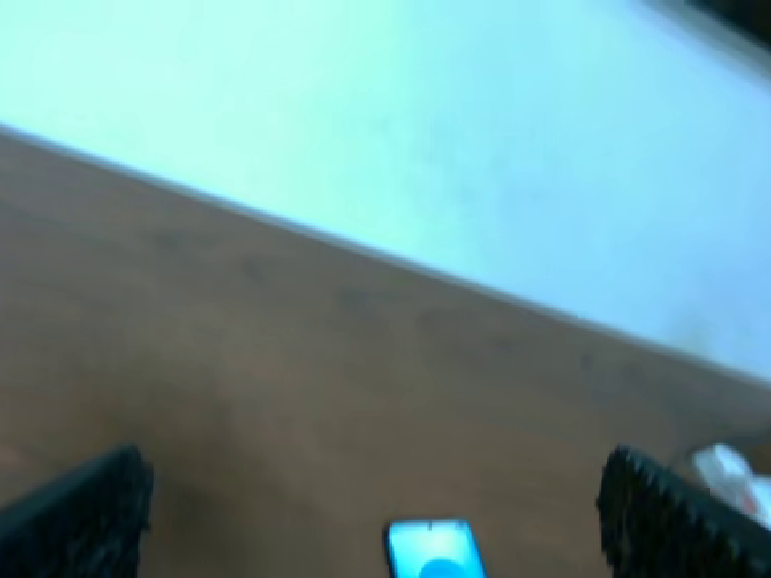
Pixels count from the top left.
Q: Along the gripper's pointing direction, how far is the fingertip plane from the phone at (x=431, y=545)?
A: Roughly 0.190 m ahead of the tips.
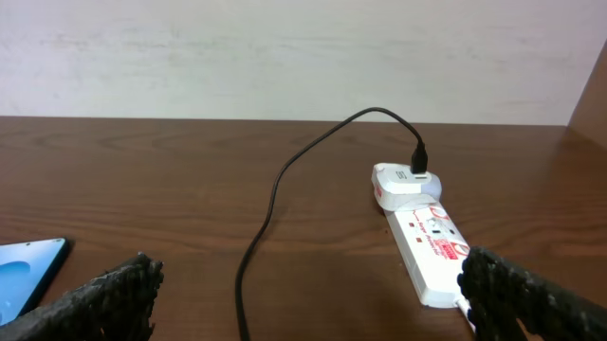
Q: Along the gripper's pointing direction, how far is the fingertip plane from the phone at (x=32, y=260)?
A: Roughly 0.158 m ahead of the tips.
